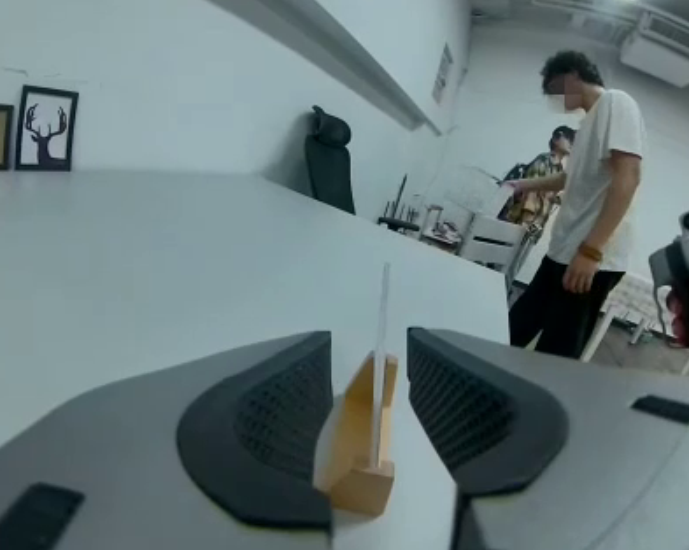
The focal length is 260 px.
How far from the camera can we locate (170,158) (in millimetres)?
704

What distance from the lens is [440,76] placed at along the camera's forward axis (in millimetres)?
1783

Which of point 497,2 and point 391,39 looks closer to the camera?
point 391,39

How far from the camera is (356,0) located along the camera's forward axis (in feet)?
2.39

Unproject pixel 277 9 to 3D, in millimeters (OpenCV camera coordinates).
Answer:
(-276, -936, 648)

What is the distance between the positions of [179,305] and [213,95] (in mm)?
778

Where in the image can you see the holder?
(362, 442)

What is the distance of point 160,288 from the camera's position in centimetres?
29.1

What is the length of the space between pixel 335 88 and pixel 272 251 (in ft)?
3.64

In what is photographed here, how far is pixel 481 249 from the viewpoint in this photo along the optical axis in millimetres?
1135

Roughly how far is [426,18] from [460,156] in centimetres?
157.4

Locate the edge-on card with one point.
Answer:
(383, 319)

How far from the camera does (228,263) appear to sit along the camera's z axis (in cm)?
38.8

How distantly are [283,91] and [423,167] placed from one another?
2014mm

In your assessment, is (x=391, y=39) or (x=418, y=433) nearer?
(x=418, y=433)

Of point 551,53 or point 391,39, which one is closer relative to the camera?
point 391,39

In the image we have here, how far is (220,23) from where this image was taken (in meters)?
0.56

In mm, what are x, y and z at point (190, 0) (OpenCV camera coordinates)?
(-481, -742, 449)

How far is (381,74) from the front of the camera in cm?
121.4
